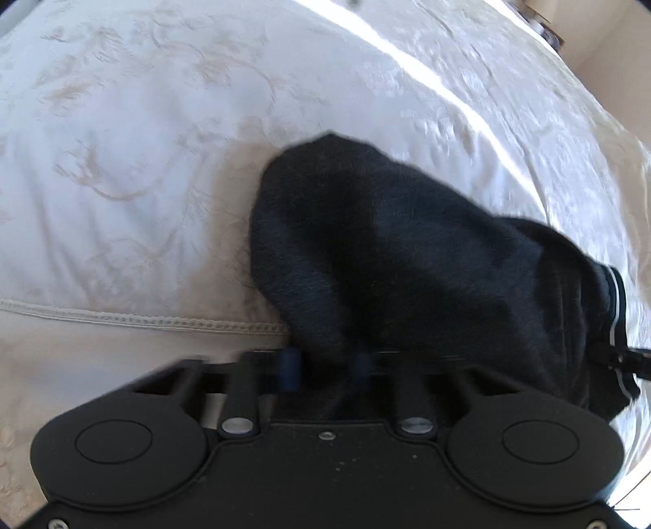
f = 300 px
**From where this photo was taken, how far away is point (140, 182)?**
Depth: 14.2 centimetres.

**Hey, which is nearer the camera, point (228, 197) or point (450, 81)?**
Point (228, 197), it seems.

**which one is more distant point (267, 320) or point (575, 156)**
Point (575, 156), it's more distant.

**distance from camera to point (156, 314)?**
About 12.8 centimetres from the camera.

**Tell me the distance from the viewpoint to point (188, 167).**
15.4 centimetres, roughly.

